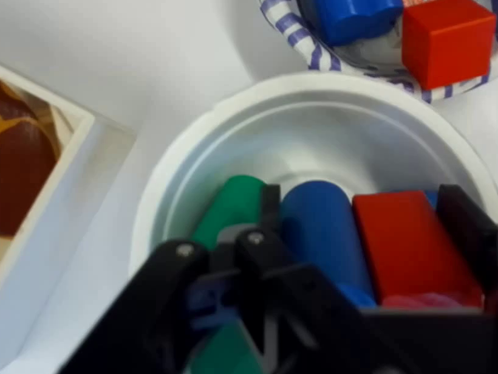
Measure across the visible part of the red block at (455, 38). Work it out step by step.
True span ≈ 4.1 cm
Edge pixels: (402, 52), (494, 28)
Apparent span = sqrt((494 - 402)^2 + (52 - 28)^2) = 95 px
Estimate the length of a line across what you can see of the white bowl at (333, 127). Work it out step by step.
True span ≈ 12.9 cm
Edge pixels: (147, 183), (463, 139)
Apparent span = sqrt((463 - 147)^2 + (183 - 139)^2) = 319 px
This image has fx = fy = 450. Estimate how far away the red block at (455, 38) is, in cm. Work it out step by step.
Distance = focal length * true span / apparent span = 450 * 4.1 / 95 = 19.4 cm
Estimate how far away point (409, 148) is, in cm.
19.9
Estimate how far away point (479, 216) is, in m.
0.137
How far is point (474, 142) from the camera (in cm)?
24.5
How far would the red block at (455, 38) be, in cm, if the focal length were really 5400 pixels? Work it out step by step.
Distance = focal length * true span / apparent span = 5400 * 4.1 / 95 = 233.1 cm
